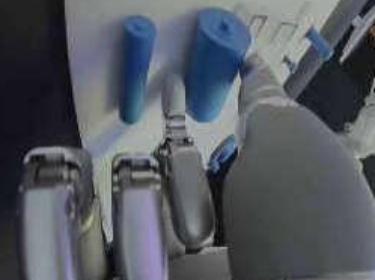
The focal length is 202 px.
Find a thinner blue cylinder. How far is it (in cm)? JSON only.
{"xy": [134, 65], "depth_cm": 8.7}
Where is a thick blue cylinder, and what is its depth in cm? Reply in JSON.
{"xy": [220, 62], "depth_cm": 11.5}
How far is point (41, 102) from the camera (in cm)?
7.8
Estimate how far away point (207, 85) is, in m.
0.128
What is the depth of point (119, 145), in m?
0.146
